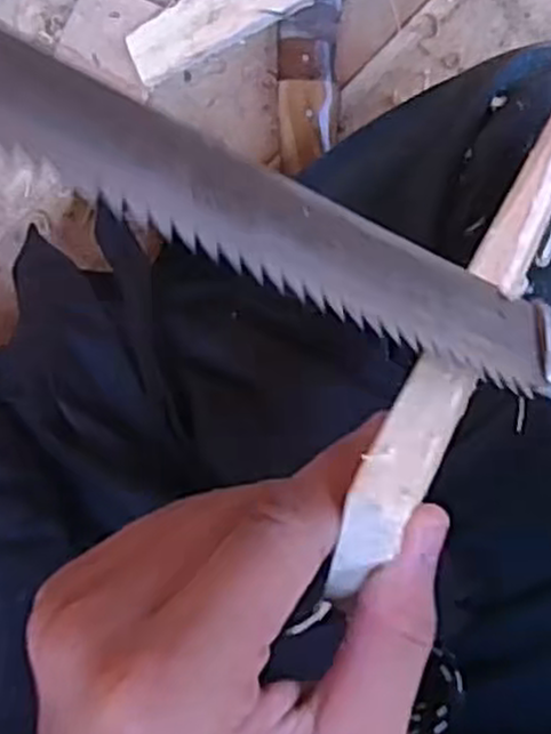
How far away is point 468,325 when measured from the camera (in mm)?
202

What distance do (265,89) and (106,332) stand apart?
20.1cm

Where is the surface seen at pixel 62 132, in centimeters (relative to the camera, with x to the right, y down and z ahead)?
(-3.7, -4.1, 15.0)

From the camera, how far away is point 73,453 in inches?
14.40

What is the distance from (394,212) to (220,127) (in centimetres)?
21.1

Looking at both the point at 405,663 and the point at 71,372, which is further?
the point at 71,372

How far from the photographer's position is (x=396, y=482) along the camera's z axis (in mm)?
189

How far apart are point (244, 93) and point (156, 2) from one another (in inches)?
2.97

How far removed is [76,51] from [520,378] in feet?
1.29

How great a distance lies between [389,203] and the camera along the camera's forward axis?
0.34 meters

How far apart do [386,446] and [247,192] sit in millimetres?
63

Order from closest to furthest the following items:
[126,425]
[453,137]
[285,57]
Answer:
[453,137]
[126,425]
[285,57]

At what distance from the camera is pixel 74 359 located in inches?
15.19

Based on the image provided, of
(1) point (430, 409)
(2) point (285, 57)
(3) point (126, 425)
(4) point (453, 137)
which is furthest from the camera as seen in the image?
(2) point (285, 57)

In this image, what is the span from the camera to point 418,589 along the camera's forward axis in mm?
205

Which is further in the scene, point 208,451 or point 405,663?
point 208,451

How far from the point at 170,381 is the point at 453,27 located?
0.904 ft

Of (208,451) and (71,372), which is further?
(71,372)

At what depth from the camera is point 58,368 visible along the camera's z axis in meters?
0.39

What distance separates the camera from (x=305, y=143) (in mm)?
477

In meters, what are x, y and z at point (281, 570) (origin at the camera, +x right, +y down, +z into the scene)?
(0.002, 0.041, 0.192)

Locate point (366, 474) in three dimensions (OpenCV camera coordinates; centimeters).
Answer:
(2.0, 2.2, 19.0)

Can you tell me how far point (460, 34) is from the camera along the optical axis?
0.48m
